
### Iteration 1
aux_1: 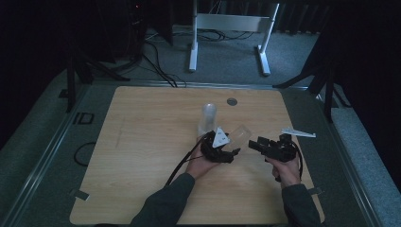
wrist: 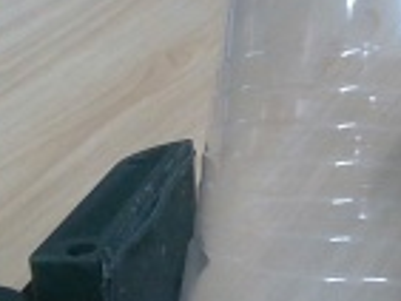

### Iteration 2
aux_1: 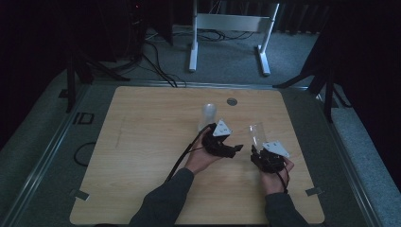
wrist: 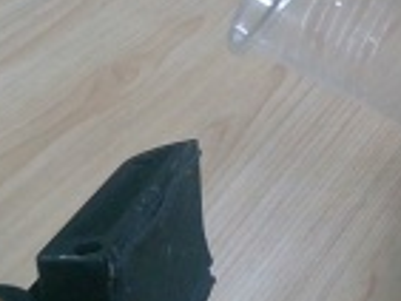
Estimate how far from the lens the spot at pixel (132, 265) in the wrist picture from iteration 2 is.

3.0 inches.

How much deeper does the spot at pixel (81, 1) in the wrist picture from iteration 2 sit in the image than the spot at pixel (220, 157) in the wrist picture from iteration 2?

3.6 inches.

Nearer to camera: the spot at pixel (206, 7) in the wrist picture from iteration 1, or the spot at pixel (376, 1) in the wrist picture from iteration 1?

The spot at pixel (376, 1) in the wrist picture from iteration 1.

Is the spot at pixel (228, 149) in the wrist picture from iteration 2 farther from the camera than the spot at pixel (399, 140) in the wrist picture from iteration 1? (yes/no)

Yes.

